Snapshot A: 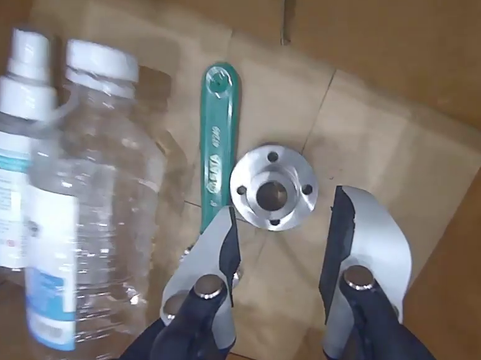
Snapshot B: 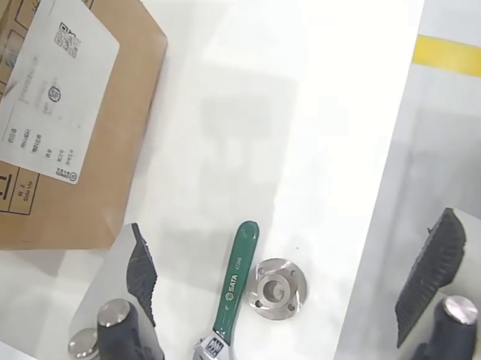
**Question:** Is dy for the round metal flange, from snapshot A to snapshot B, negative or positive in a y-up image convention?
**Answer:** Negative.

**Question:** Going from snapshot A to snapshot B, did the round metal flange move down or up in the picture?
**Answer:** Down.

